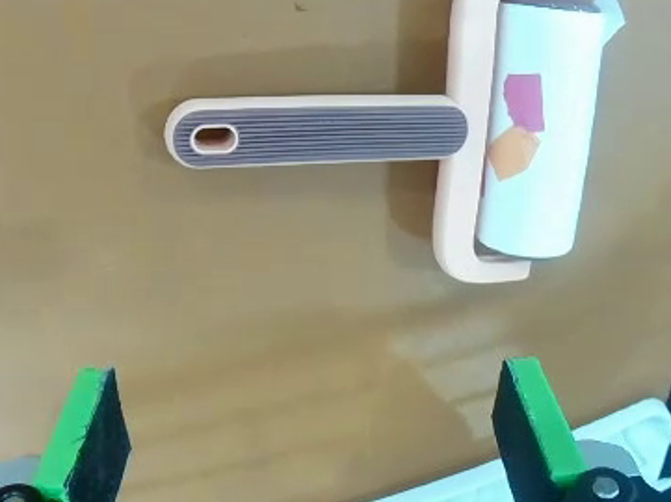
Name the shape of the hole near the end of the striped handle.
A rounded oval

What distance is the spot at pixel (400,49) from the camera at?
10.2 in

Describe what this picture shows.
A lint roller with a grey ribbed handle and two scraps of colored material on its white roll lies on a brown surface, with green-and-black gripper fingers and part of a pale blue object below it.

In the actual world, the spot at pixel (309,134) is how far from the roller at pixel (450,131)?
2.3 in

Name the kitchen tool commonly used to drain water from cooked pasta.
A colander

